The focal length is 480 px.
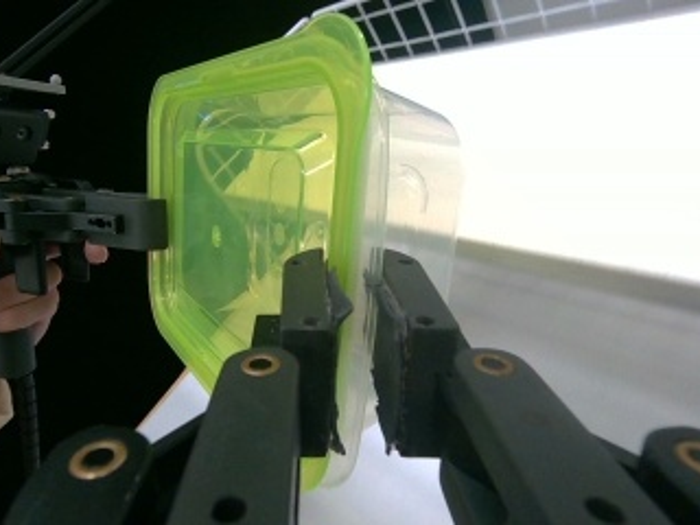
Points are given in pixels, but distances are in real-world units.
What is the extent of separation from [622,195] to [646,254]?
0.213ft

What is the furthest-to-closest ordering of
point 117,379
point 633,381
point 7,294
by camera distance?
point 117,379 → point 633,381 → point 7,294

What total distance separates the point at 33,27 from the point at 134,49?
212 mm

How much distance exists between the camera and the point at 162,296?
0.783ft

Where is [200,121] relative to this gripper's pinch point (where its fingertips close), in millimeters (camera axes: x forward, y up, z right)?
(86, 67, -63)

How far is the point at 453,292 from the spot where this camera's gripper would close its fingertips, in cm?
33.7

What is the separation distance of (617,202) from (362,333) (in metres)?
0.382

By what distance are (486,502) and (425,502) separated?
31.4 centimetres

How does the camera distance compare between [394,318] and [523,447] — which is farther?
[394,318]

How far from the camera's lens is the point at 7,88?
0.763 feet

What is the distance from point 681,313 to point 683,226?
0.251 feet

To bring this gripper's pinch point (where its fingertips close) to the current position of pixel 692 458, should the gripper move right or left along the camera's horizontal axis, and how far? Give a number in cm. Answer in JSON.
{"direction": "right", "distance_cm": 3.9}

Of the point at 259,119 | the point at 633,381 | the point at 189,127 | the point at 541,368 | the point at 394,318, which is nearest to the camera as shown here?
the point at 394,318

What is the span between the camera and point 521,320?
0.385 m

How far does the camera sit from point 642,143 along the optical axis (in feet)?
1.416

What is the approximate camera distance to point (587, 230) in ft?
1.339

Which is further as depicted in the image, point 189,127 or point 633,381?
point 633,381

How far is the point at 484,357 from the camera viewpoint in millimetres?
74

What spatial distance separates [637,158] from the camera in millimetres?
425

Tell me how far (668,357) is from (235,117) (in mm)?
303

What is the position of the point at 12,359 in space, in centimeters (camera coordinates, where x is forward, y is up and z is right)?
(25.2, -5.5, -19.2)

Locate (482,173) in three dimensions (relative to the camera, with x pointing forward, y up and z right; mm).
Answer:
(504, 91, 135)

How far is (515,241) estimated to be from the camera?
43.9 centimetres

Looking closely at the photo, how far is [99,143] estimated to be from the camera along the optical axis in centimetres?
107.3

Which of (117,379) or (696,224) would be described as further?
(117,379)

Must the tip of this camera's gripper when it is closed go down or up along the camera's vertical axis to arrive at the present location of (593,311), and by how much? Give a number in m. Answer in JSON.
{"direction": "down", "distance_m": 0.029}

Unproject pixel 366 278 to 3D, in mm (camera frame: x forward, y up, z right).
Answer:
(100, -3, 3)
